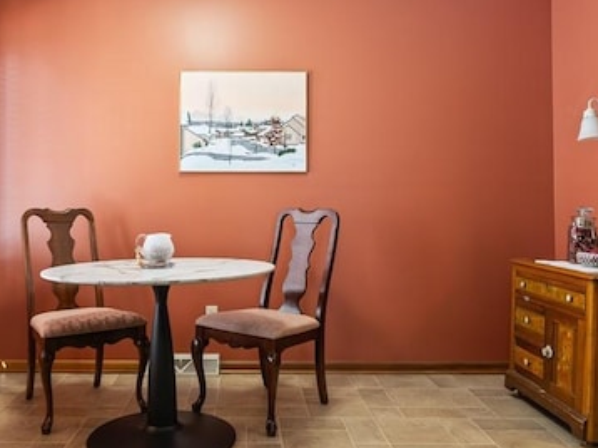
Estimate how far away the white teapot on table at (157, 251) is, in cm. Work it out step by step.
Edge pixels: (134, 249), (175, 249)
Real size: about 17.0 cm
Size in the image = 175 - 134 = 41 px
Focal length: about 520 px
Distance from the camera = focal length * real size / size in the image = 520 * 17.0 / 41 = 215.6 cm
